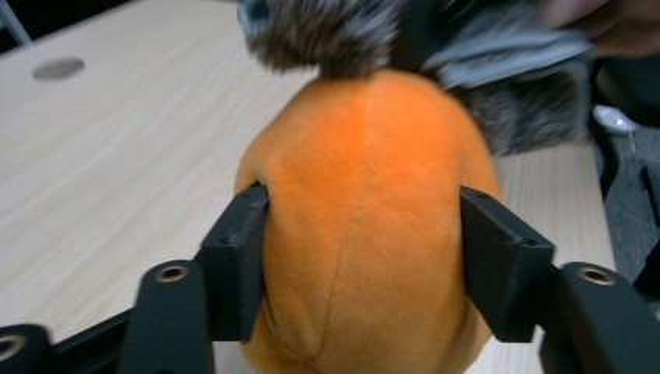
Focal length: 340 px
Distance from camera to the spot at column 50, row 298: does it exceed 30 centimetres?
no
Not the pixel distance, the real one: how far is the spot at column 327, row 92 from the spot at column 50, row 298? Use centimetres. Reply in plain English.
Estimated: 19.6 centimetres.
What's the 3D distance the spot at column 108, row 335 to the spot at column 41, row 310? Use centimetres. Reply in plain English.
Straight line: 16.6 centimetres.
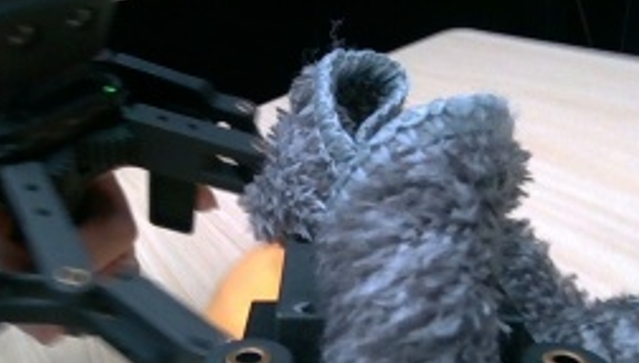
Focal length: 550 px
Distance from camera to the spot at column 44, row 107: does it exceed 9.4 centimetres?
yes
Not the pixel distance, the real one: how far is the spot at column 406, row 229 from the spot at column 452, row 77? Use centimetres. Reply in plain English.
Estimated: 52.3 centimetres.
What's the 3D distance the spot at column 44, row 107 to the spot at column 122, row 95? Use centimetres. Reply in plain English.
Straight line: 2.7 centimetres.
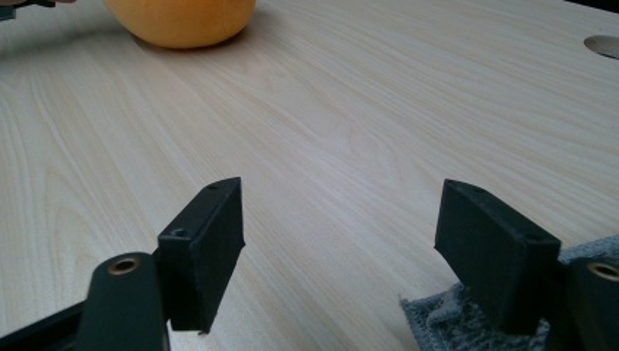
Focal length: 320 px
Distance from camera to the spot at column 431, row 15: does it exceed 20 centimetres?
yes
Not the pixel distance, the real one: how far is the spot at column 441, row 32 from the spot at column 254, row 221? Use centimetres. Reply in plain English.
Estimated: 28.4 centimetres.
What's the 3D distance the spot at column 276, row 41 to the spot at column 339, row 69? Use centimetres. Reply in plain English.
Straight line: 8.5 centimetres.
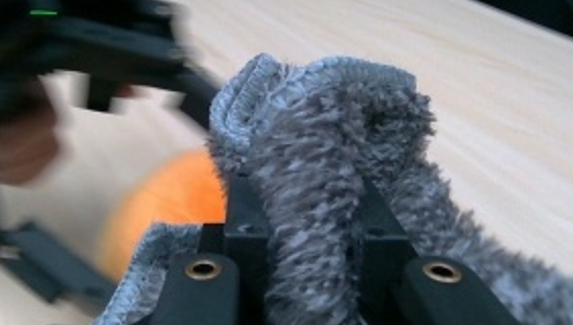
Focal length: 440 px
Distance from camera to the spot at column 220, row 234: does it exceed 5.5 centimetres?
yes
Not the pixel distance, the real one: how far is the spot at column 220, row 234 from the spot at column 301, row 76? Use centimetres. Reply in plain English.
Estimated: 3.6 centimetres.
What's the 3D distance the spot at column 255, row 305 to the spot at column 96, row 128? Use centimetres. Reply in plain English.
Straight line: 30.6 centimetres.
